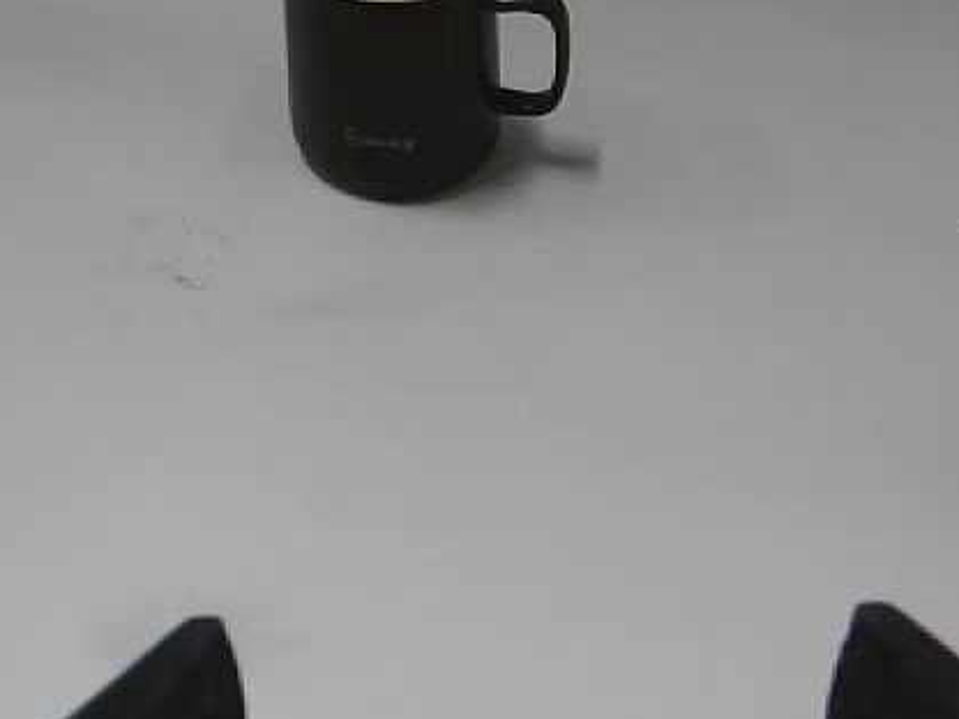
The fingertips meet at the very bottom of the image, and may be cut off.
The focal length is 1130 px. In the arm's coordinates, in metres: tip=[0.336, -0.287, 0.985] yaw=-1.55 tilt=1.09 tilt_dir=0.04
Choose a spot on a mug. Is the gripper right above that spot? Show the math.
Mug: pixel (390, 77)
Spot straight below the gripper: below the picture
Gap right in the picture ≈ -0.056 m
Gap up in the picture ≈ 0.331 m
Picture right, in the arm's axes = (cos(yaw), sin(yaw)) = (cos(-1.55), sin(-1.55)) = (0.021, -1.000)
Picture up, in the arm's axes = (-sin(yaw), cos(yaw)) = (1.000, 0.021)
Move = gap right · picture right + gap up · picture up = -0.056 · (0.021, -1.000) + 0.331 · (1.000, 0.021) = (0.330, 0.063) m
New position = tip + move = (0.336, -0.287) + (0.330, 0.063) = (0.666, -0.224) m
Distance to move = √(0.330² + 0.063²) = 0.336 m
Lined up (within 0.02 m)? 0.336 ≥ 0.02, so no
